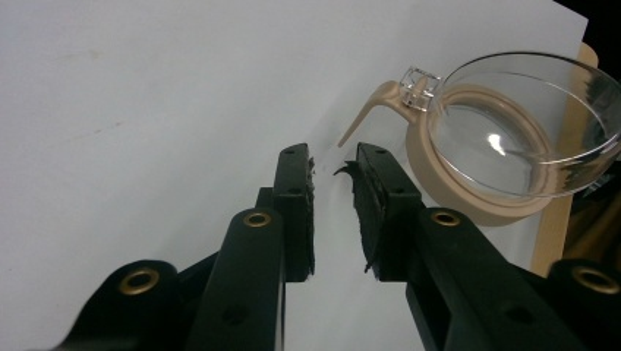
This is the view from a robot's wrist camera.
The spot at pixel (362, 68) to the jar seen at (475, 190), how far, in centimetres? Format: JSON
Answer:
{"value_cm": 19.0}
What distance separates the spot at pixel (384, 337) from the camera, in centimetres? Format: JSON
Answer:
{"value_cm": 20.3}
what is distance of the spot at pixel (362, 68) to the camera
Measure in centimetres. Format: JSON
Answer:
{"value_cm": 30.4}
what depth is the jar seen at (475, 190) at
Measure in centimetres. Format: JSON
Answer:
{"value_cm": 15.3}
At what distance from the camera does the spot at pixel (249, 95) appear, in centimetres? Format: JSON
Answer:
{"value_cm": 26.3}
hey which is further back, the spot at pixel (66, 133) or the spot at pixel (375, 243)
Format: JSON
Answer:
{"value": "spot at pixel (66, 133)"}
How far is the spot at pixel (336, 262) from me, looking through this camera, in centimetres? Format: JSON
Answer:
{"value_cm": 21.7}
